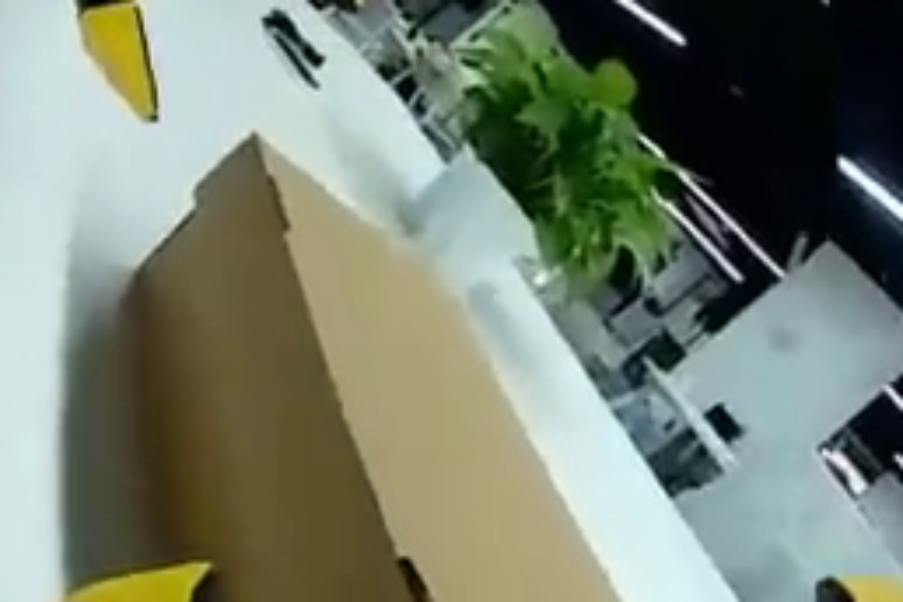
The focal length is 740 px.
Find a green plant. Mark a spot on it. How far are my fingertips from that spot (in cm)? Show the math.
Where the fingertips would meet: at (554, 554), depth ≈ 12.8 cm
Green plant: at (551, 124), depth ≈ 84.3 cm
Forward = object depth − fingertip depth = 84.3 − 12.8 = 71.5 cm
Right of the fingertips ≈ 5.6 cm
Down from the fingertips ≈ -20.7 cm
Total distance = √(forward² + right² + down²) = √(71.5² + 5.6² + (-20.7)²) = 74.6 cm
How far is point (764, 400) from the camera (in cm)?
491.5
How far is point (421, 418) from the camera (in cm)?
24.4
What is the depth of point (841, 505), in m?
1.110
